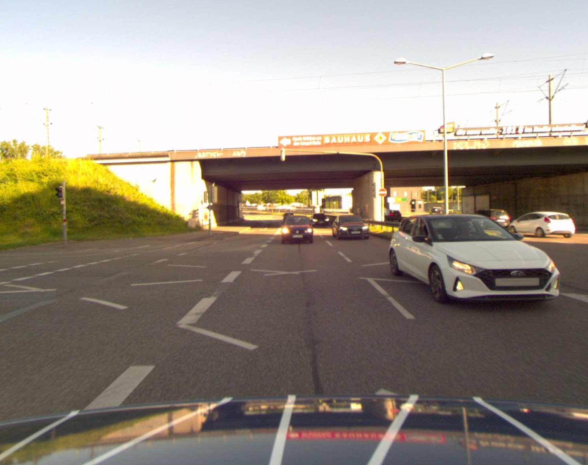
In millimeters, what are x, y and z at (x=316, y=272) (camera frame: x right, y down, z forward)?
(607, 1076, 9957)

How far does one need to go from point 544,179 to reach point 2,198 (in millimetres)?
49296

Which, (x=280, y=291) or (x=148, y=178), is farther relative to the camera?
(x=148, y=178)

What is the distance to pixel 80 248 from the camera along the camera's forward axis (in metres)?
18.8

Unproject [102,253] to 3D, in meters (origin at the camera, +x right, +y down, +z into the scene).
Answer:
(-8.73, 0.95, 16.49)

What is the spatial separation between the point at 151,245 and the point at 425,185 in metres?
46.0

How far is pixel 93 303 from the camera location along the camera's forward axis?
7023 millimetres

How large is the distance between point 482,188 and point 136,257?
48487 mm

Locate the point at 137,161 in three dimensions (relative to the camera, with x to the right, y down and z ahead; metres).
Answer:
(-13.95, -6.38, 31.89)

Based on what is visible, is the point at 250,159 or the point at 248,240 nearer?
the point at 248,240

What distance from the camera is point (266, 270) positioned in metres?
10.5

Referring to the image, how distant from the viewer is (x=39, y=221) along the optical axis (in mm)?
23871

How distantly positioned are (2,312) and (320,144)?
2594cm

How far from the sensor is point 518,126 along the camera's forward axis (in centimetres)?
2766

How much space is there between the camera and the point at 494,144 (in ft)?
92.0

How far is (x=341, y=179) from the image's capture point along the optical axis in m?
41.9

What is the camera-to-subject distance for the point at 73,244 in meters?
20.8

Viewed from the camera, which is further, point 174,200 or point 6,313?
point 174,200

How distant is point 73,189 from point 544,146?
36895 millimetres

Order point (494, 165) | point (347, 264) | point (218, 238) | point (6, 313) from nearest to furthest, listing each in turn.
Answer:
point (6, 313) < point (347, 264) < point (218, 238) < point (494, 165)

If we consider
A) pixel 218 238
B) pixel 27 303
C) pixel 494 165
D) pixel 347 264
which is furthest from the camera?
pixel 494 165

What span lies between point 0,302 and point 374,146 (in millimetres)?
26595

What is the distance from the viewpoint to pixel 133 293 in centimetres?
774
